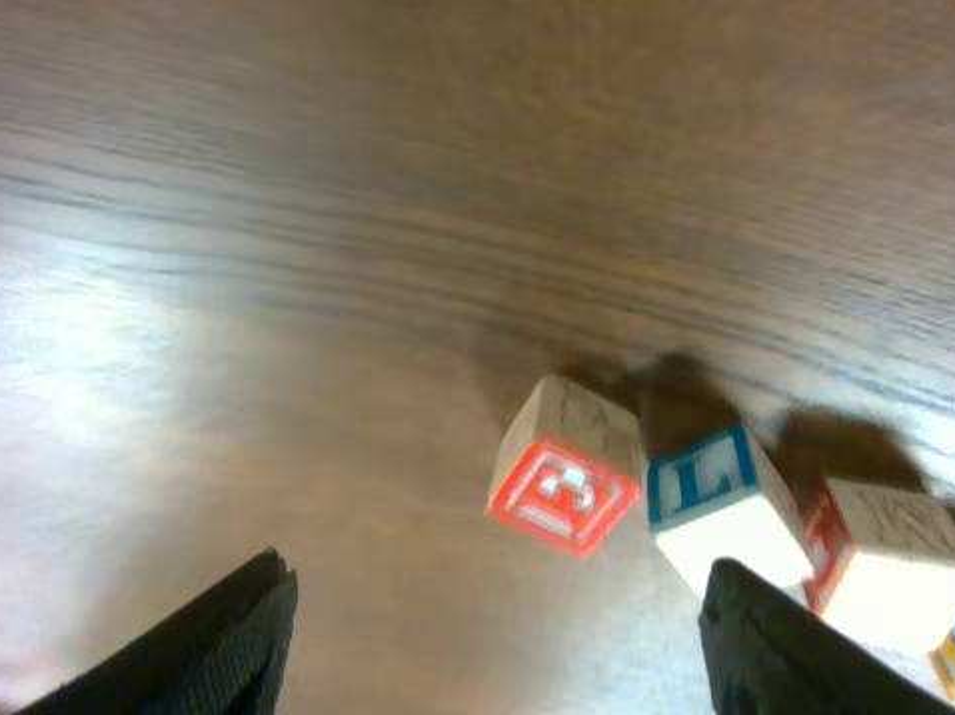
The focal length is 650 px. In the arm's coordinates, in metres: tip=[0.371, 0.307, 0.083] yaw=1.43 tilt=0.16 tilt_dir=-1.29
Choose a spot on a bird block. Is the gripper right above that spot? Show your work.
Bird block: at (572, 462)
Going straight down, the gripper lands at: (546, 323)
Offset right in the image: about 0.010 m
Offset up in the image: about -0.023 m
Image right, in the arm's axes = (cos(yaw), sin(yaw)) = (cos(1.43), sin(1.43)) = (0.140, 0.990)
Image up, in the arm's axes = (-sin(yaw), cos(yaw)) = (-0.990, 0.140)
Move = offset right * image right + offset up * image up = 0.010 * (0.140, 0.990) + (-0.023) * (-0.990, 0.140) = (0.024, 0.007) m
Goal = tip + move = (0.371, 0.307) + (0.024, 0.007) = (0.395, 0.314) m
Length of the move = sqrt(0.024^2 + 0.007^2) = 0.025 m
Lined up (within 0.02 m)? 0.025 >= 0.02, so no
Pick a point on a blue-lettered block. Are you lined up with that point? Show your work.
Blue-lettered block: at (720, 498)
Going straight down, the gripper lands at: (546, 323)
Offset right in the image: about 0.047 m
Offset up in the image: about -0.032 m
Image right, in the arm's axes = (cos(yaw), sin(yaw)) = (cos(1.43), sin(1.43)) = (0.140, 0.990)
Image up, in the arm's axes = (-sin(yaw), cos(yaw)) = (-0.990, 0.140)
Move = offset right * image right + offset up * image up = 0.047 * (0.140, 0.990) + (-0.032) * (-0.990, 0.140) = (0.038, 0.042) m
Goal = tip + move = (0.371, 0.307) + (0.038, 0.042) = (0.409, 0.349) m
Length of the move = sqrt(0.038^2 + 0.042^2) = 0.057 m
Lined up (within 0.02 m)? 0.057 >= 0.02, so no
